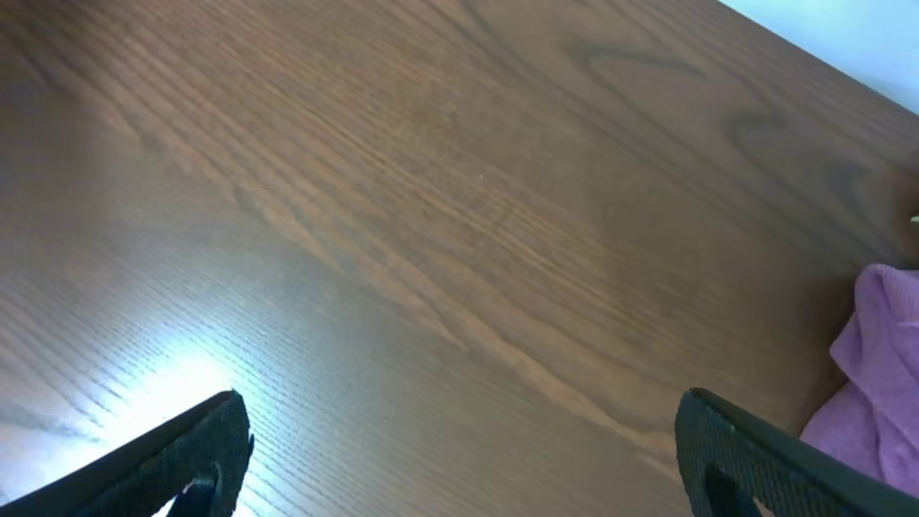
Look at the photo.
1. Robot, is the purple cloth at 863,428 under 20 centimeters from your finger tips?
No.
